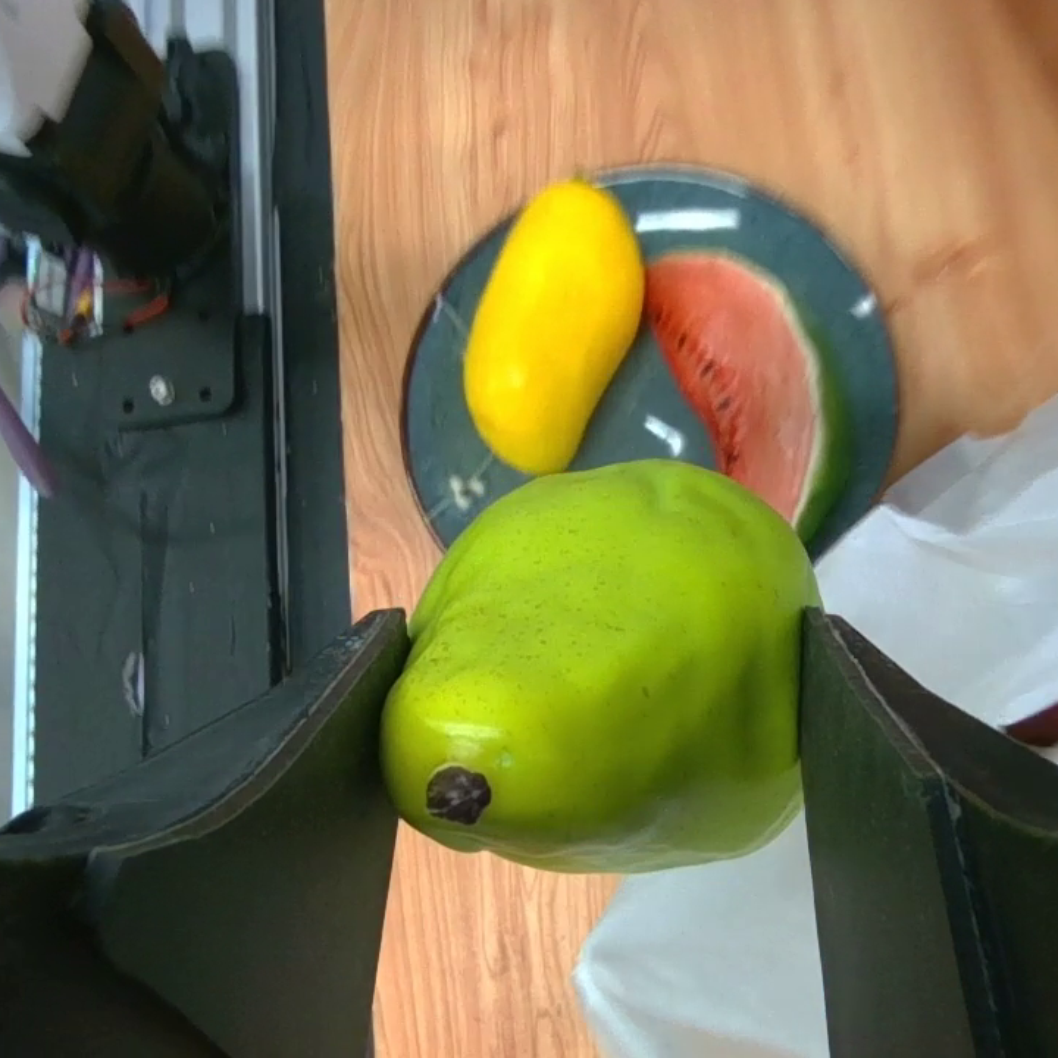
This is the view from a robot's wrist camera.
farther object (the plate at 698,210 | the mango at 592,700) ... The plate.
